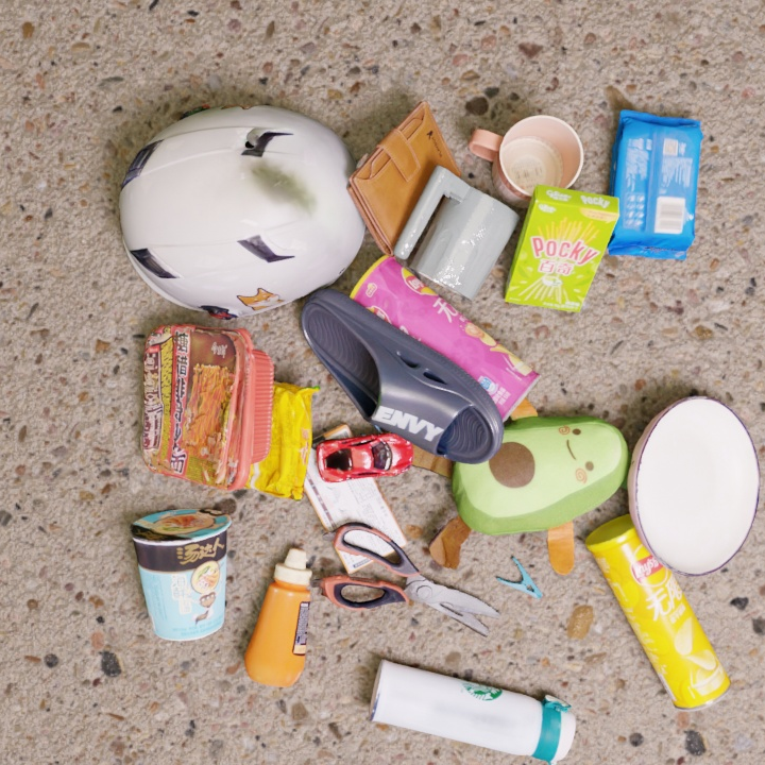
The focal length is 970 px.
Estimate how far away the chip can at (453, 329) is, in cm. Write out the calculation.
Opposite edges: (364, 272), (524, 400)
Physical span across the view ≈ 21.7 cm
Apparent span = sqrt((524 - 364)^2 + (400 - 272)^2) = 205 px
Distance from the camera = focal length * physical span / apparent span = 970 * 21.7 / 205 = 102.7 cm
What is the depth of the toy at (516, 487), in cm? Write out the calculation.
Opposite edges: (442, 471), (627, 471)
Physical span across the view ≈ 20.0 cm
Apparent span = 627 - 442 = 185 px
Distance from the camera = focal length * physical span / apparent span = 970 * 20.0 / 185 = 104.9 cm
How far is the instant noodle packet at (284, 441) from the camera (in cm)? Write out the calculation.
Opposite edges: (293, 384), (274, 496)
Physical span across the view ≈ 12.3 cm
Apparent span = sqrt((293 - 274)^2 + (496 - 384)^2) = 114 px
Distance from the camera = focal length * physical span / apparent span = 970 * 12.3 / 114 = 104.7 cm
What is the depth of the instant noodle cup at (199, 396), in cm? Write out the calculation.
Opposite edges: (208, 326), (208, 486)
Physical span across the view ≈ 16.9 cm
Apparent span = 486 - 326 = 160 px
Distance from the camera = focal length * physical span / apparent span = 970 * 16.9 / 160 = 102.5 cm
